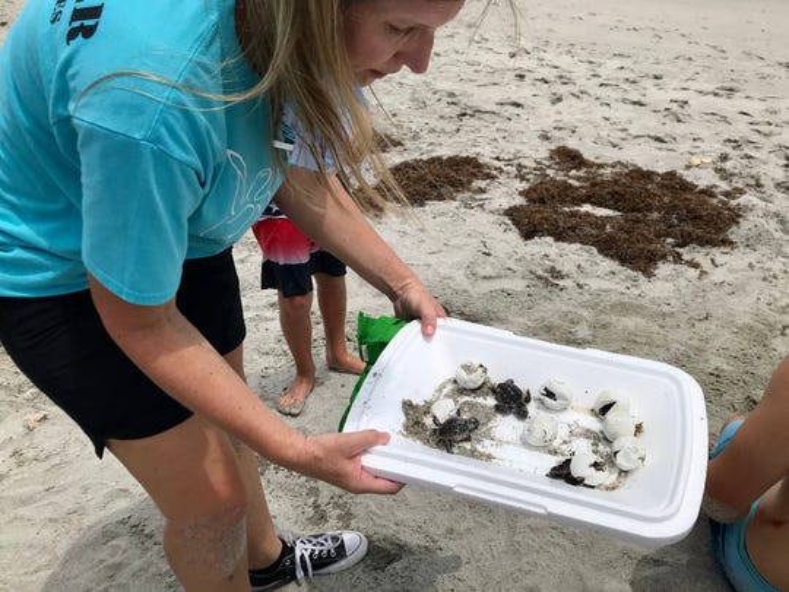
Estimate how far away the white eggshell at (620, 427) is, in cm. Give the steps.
Edge pixels: (602, 422), (638, 422)
True size ≈ 7.3 cm
Size in the image = 638 - 602 = 36 px
Focal length ≈ 720 px
Depth = focal length × true size / size in the image = 720 × 7.3 / 36 = 146.0 cm
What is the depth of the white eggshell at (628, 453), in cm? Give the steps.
Edge pixels: (627, 436), (627, 471)
True size ≈ 6.9 cm
Size in the image = 471 - 436 = 35 px
Depth = focal length × true size / size in the image = 720 × 6.9 / 35 = 141.9 cm
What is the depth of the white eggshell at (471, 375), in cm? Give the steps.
Edge pixels: (454, 375), (488, 375)
True size ≈ 7.5 cm
Size in the image = 488 - 454 = 34 px
Depth = focal length × true size / size in the image = 720 × 7.5 / 34 = 158.8 cm
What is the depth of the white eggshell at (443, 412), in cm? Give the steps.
Edge pixels: (431, 416), (454, 401)
True size ≈ 5.8 cm
Size in the image = √((454 - 431)² + (416 - 401)²) = 27 px
Depth = focal length × true size / size in the image = 720 × 5.8 / 27 = 154.7 cm
